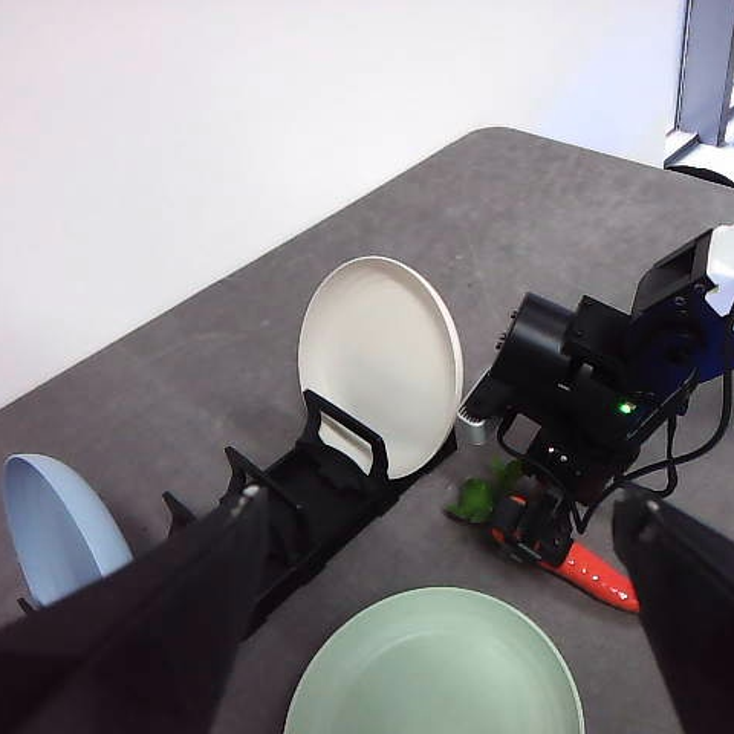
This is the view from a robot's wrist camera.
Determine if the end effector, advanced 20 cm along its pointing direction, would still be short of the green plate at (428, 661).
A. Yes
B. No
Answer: A
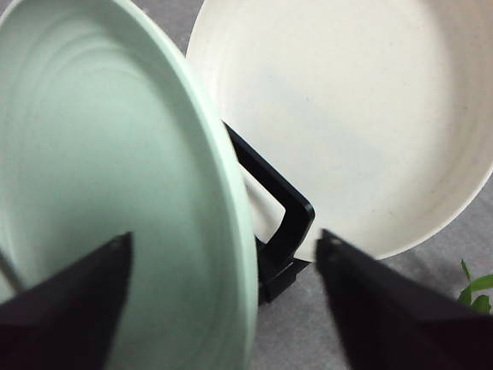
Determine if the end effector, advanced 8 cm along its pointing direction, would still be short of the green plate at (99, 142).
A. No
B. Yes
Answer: A
